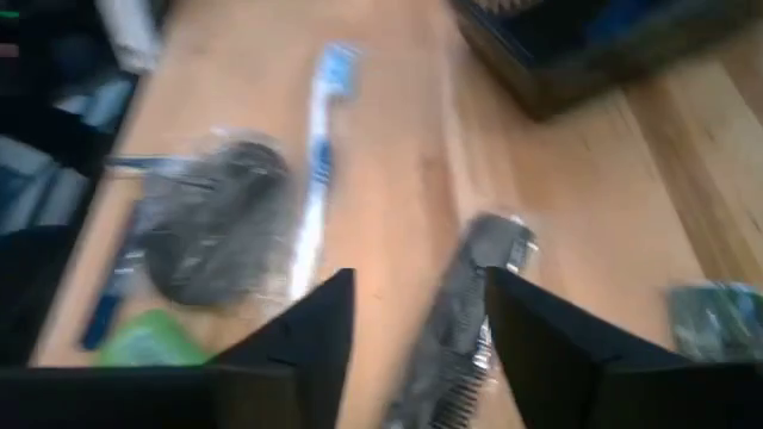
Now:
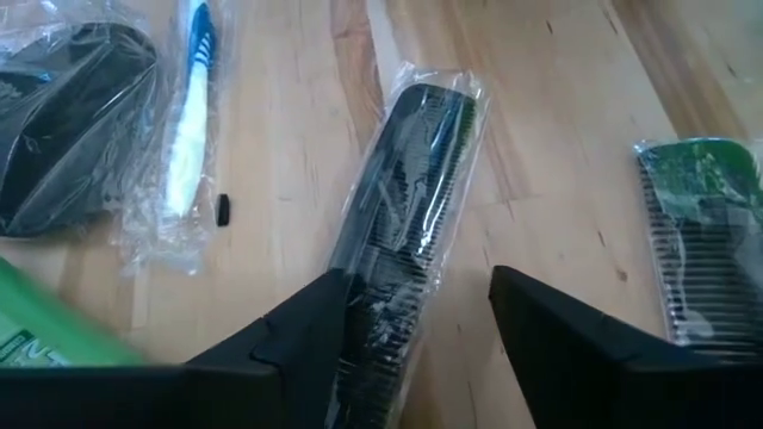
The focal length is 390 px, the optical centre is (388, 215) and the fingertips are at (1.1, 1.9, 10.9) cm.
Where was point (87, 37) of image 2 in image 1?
[243, 159]
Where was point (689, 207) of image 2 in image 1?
[711, 345]
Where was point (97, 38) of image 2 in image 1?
[249, 161]
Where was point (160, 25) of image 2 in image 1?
[294, 151]
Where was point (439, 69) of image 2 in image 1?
[505, 204]
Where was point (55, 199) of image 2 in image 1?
[214, 279]
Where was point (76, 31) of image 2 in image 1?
[234, 153]
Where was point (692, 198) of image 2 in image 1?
[714, 337]
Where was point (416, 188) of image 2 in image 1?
[480, 304]
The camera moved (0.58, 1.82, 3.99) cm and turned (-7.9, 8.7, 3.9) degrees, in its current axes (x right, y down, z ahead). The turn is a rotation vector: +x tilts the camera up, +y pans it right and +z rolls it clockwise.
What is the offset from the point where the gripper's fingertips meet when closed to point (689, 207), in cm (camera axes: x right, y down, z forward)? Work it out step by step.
Match in image 1: (711, 345)
Lens distortion: small
Corrected for the turn = (711, 345) rotated by (7.9, -8.7, -3.9) degrees = (619, 260)
Parallax in x = 619 - 689 = -70 px
Pixels from centre = 619 - 388 = 231 px
Depth = (focal length · move right - pixels from centre · move ahead) / parallax = (390 · 0.58 - 231 · 3.99) / (-70) = (226.2 - 921.69) / (-70) = -695.49 / (-70) = 9.9 cm
Right of the camera = (x - centre x) · depth / focal length = (689 - 388) · 9.9 / 390 = 7.6 cm
Down from the camera = (y - centre y) · depth / focal length = (207 - 215) · 9.9 / 390 = -0.2 cm
From the fingertips = (right, down, depth) - fingertips = (7.6, -0.2, 9.9) - (1.1, 1.9, 10.9) = (6.5, -2.1, -1.0) cm
Between the fingers? no
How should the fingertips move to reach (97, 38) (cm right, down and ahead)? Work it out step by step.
Match in image 1: (249, 161)
Lens distortion: small
Corrected for the turn = (249, 161) rotated by (7.9, -8.7, -3.9) degrees = (167, 112)
Parallax in y = 112 - 38 = 74 px
Pixels from centre = 112 - 215 = -103 px
Depth = (focal length · move down - pixels from centre · move ahead) / parallax = (390 · 1.82 - (-103) · 3.99) / 74 = (709.8 - (-410.97)) / 74 = 1120.77 / 74 = 15.1 cm
Right of the camera ≈ -11.5 cm
Down from the camera ≈ -6.9 cm
From the fingertips = (right, down, depth) - fingertips = (-11.5, -6.9, 15.1) - (1.1, 1.9, 10.9) = (-12.6, -8.8, 4.2) cm
Between the fingers? no
